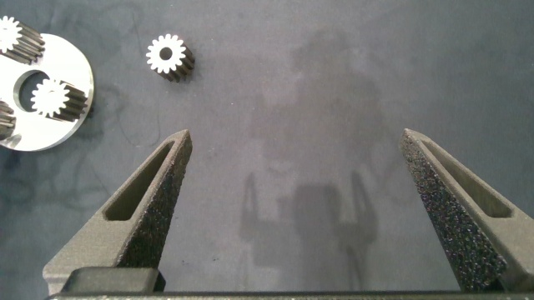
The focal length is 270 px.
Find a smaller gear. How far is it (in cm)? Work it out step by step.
Location: (58, 99)
Edges: (55, 118), (62, 82)
Span in the image = sqrt((62 - 55)^2 + (118 - 82)^2) = 37 px
Real span: about 4.0 cm
Distance from the camera = focal length * real span / span in the image = 270 * 4.0 / 37 = 29.2 cm
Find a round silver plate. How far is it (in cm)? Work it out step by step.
Location: (42, 132)
Edges: (47, 34), (47, 147)
Span in the image = 147 - 34 = 113 px
Real span: about 13.1 cm
Distance from the camera = focal length * real span / span in the image = 270 * 13.1 / 113 = 31.3 cm
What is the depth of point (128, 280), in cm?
6.2
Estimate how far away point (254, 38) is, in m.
0.296
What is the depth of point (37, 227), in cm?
29.6
